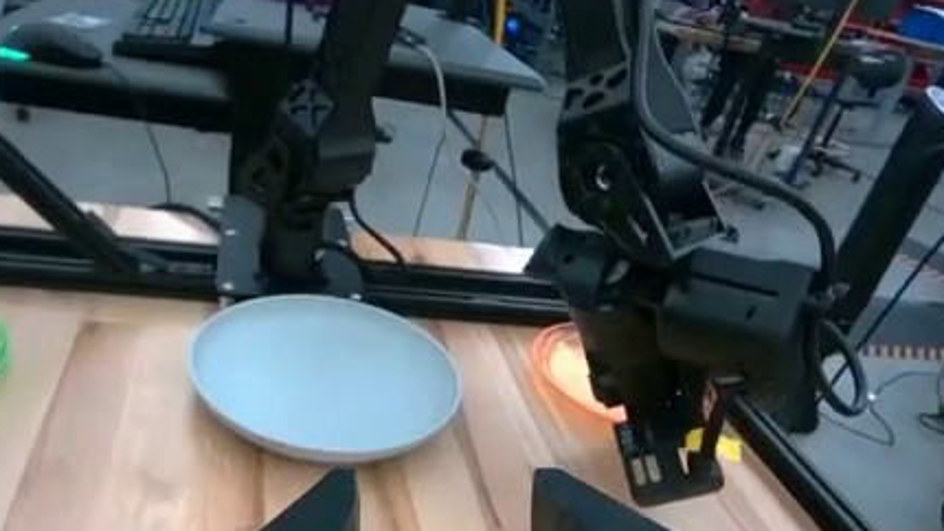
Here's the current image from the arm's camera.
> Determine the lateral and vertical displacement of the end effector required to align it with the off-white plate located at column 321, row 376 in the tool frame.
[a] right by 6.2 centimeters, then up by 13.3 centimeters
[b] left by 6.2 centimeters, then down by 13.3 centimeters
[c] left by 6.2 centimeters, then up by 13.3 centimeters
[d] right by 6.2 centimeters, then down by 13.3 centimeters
[b] left by 6.2 centimeters, then down by 13.3 centimeters
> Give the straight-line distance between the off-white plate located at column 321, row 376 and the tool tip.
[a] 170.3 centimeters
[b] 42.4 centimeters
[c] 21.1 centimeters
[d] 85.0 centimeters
[b] 42.4 centimeters
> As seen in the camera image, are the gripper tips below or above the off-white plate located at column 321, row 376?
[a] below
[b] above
[a] below
